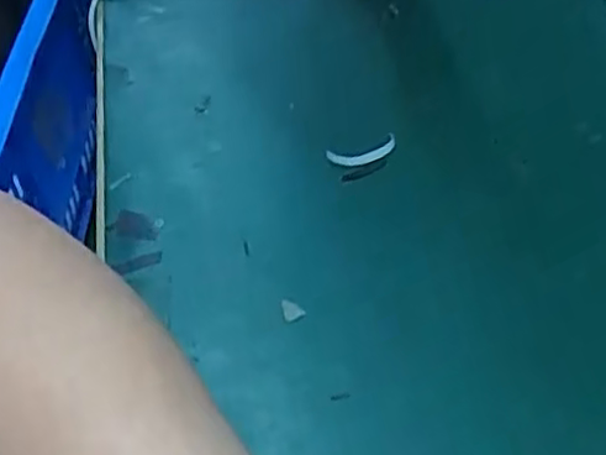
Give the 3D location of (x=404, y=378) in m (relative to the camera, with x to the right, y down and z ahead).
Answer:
(0.039, 0.058, 0.310)

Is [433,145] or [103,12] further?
[103,12]

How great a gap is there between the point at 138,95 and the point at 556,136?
215mm

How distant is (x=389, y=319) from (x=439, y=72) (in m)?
0.160

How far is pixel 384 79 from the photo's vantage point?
0.423 metres

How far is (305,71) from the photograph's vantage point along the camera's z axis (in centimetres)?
44.2

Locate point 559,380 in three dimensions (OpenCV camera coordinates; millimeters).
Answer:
(97, 58, 310)

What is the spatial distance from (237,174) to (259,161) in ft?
0.043

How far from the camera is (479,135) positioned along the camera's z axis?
1.328 ft

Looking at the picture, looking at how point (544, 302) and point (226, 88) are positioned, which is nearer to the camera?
point (544, 302)

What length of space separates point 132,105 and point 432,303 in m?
0.192

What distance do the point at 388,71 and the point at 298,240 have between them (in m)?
0.121

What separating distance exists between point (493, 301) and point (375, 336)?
53mm

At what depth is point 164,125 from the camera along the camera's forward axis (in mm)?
410

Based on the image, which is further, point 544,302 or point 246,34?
point 246,34

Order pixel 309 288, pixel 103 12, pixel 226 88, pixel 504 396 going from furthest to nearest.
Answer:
1. pixel 103 12
2. pixel 226 88
3. pixel 309 288
4. pixel 504 396

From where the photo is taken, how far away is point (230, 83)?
0.435 metres

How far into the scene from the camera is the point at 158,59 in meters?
0.447

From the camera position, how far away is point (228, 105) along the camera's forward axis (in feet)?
1.396

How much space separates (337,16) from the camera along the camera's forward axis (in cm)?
47.1

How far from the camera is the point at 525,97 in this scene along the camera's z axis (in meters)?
0.423

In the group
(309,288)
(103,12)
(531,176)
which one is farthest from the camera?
(103,12)

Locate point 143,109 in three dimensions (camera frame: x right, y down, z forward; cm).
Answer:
(-8.3, -6.1, 41.8)
